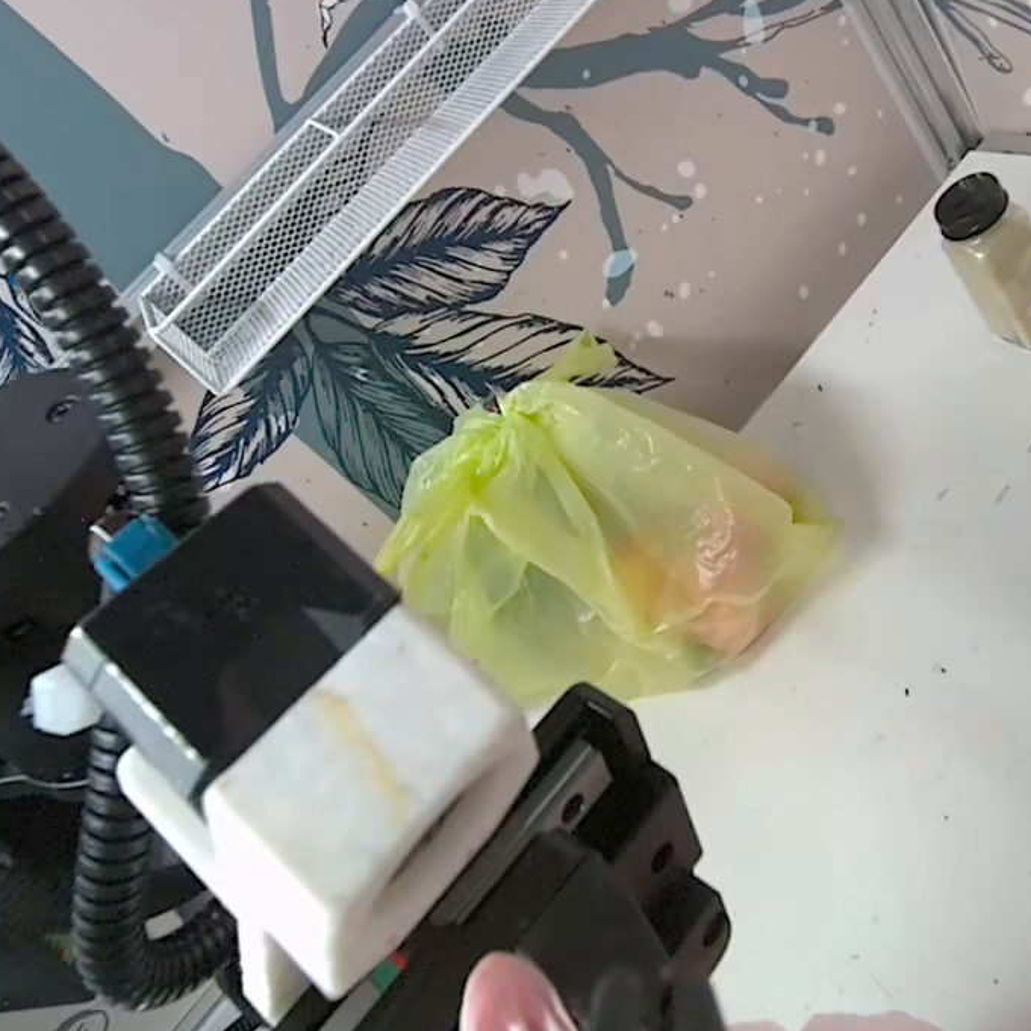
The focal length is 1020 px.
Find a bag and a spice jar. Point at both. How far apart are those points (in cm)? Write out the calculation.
Bag: at (603, 550), depth ≈ 61.9 cm
Spice jar: at (987, 229), depth ≈ 60.9 cm
Offset across the image ≈ 29.1 cm
Depth offset = 61.9 - 60.9 = 1.0 cm
Straight-line distance = √(offset across the image² + depth offset²) = √(29.1² + 1.0²) = 29.1 cm
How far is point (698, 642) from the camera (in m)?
0.638
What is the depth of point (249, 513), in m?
0.123
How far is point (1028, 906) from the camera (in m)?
0.460
